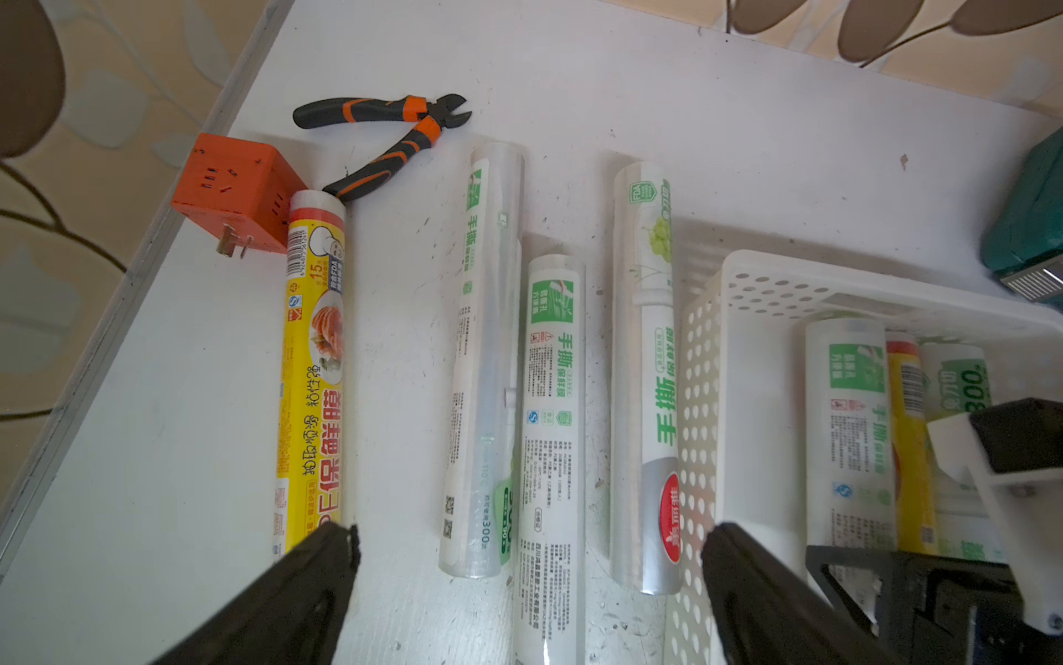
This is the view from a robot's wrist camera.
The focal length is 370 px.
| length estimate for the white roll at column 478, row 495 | 29.6 centimetres |
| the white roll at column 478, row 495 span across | 4.4 centimetres |
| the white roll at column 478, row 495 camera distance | 24.1 centimetres |
